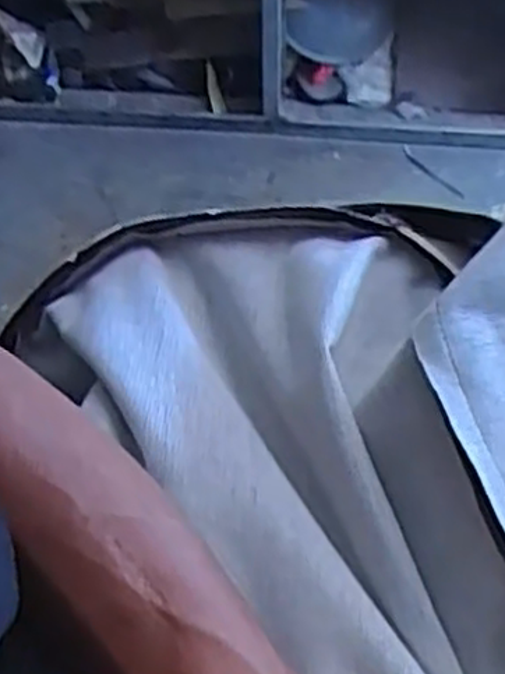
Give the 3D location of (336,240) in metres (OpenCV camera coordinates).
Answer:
(0.046, -0.051, 0.520)

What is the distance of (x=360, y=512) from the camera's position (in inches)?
16.29

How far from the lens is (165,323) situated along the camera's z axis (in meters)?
0.512

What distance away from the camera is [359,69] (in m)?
1.801

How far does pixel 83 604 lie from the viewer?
340 millimetres

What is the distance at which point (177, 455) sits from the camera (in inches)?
17.67

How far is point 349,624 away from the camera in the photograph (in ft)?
1.254

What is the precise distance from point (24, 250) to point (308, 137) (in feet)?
1.858

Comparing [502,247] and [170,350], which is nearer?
[502,247]

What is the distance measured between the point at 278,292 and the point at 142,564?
19.8 centimetres

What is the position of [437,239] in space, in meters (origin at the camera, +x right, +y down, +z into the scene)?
(0.097, -0.051, 0.505)

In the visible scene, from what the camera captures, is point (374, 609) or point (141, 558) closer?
point (141, 558)

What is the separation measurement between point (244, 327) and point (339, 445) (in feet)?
0.329

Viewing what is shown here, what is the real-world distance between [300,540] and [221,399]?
95mm

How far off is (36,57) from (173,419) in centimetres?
149.4

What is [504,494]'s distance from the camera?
379 millimetres

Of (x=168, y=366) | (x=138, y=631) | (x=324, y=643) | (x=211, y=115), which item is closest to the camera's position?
(x=138, y=631)

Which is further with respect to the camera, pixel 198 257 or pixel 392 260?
pixel 198 257

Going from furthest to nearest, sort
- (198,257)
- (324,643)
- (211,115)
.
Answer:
(211,115)
(198,257)
(324,643)

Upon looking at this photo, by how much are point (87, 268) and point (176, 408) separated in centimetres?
15.3

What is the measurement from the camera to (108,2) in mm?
1859

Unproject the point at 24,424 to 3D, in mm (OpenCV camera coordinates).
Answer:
(-84, 33, 359)

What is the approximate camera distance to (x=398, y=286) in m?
0.500
